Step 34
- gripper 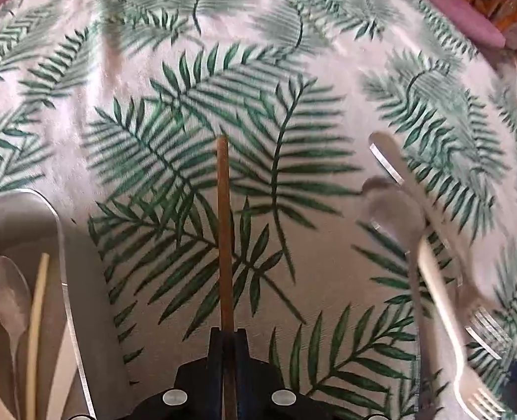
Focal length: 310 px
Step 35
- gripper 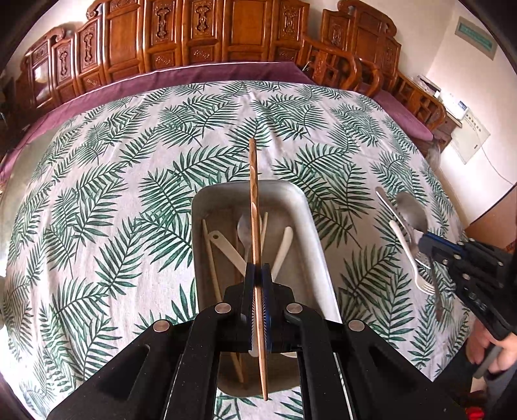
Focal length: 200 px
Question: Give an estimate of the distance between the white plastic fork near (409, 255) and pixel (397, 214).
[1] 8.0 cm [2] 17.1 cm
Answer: [1]

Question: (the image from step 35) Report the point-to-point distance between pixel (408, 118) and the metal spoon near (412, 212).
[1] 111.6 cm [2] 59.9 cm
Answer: [1]

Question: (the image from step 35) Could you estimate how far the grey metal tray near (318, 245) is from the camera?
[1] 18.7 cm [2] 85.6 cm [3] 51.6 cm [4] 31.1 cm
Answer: [1]

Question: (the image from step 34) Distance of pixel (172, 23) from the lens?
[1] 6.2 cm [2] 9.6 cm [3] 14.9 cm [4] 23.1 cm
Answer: [4]

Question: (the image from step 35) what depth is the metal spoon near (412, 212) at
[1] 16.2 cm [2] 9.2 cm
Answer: [1]

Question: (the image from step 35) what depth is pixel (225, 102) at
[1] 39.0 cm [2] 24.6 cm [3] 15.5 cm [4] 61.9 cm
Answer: [1]

